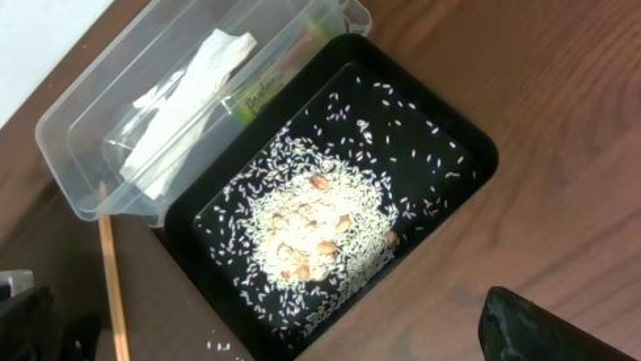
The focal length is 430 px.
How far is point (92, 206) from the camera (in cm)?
39.1
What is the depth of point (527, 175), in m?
0.35
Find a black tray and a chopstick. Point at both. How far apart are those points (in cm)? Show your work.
Black tray: pixel (433, 131), depth ≈ 38.8 cm
Chopstick: pixel (106, 236), depth ≈ 48.9 cm
Gap across the image ≈ 35.4 cm
Depth gap = 48.9 - 38.8 = 10.1 cm
Distance = √(gap across the image² + depth gap²) = √(35.4² + 10.1²) = 36.8 cm
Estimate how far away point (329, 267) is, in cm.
39.5
